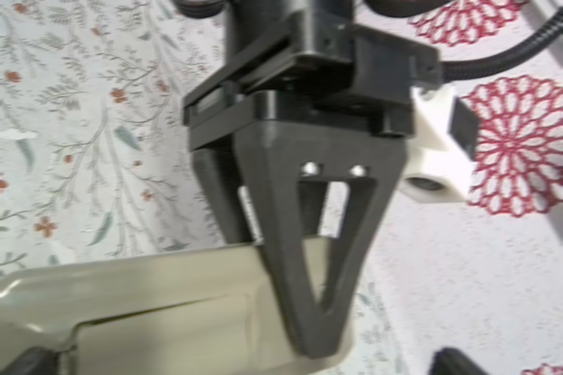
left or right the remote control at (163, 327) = left
